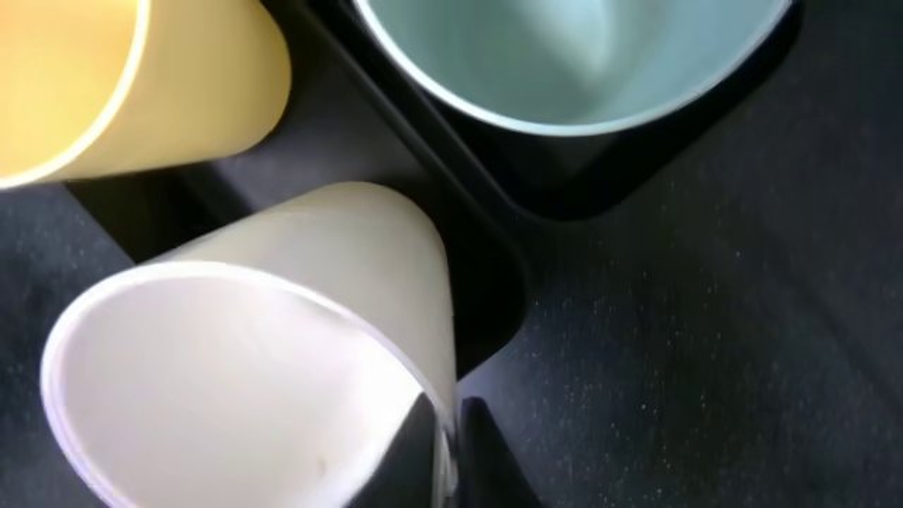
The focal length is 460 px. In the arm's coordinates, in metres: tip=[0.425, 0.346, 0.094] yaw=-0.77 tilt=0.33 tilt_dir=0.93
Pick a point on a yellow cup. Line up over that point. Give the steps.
Yellow cup: at (146, 79)
Where the gripper would land: (451, 422)
Offset right in the picture: about -0.050 m
Offset up in the picture: about 0.066 m
Picture right, in the arm's axes = (cos(yaw), sin(yaw)) = (cos(-0.77), sin(-0.77)) = (0.718, -0.696)
Picture up, in the arm's axes = (-sin(yaw), cos(yaw)) = (0.696, 0.718)
Move = offset right * picture right + offset up * picture up = -0.050 * (0.718, -0.696) + 0.066 * (0.696, 0.718) = (0.010, 0.082) m
Target = tip + move = (0.425, 0.346) + (0.010, 0.082) = (0.435, 0.428) m
Distance to move = sqrt(0.010^2 + 0.082^2) = 0.083 m
Lined up already (within 0.02 m)? 0.083 >= 0.02, so no
